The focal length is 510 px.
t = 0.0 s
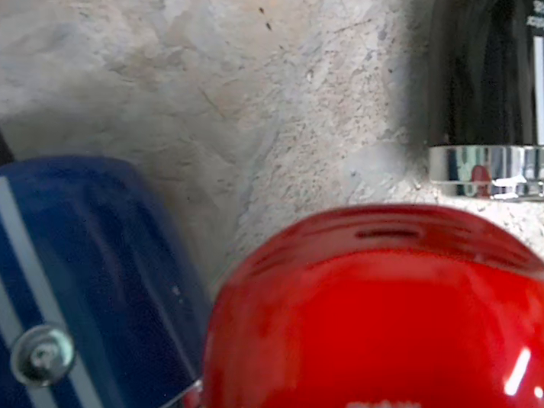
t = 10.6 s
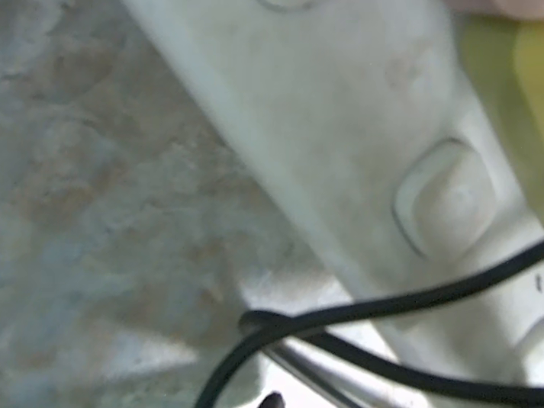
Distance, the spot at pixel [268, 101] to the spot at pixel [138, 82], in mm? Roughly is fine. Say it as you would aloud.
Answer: Thirty-one millimetres.
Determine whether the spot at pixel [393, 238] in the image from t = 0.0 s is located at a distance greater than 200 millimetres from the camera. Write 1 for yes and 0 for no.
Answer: 0
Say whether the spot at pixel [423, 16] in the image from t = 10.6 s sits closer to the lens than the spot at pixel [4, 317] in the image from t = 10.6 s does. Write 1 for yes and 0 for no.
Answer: 1
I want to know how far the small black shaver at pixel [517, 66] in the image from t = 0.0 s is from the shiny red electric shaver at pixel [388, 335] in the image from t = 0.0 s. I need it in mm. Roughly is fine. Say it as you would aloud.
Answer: Ninety-two millimetres.
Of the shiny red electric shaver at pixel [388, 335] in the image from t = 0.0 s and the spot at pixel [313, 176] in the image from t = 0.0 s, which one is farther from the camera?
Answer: The spot at pixel [313, 176] in the image from t = 0.0 s.
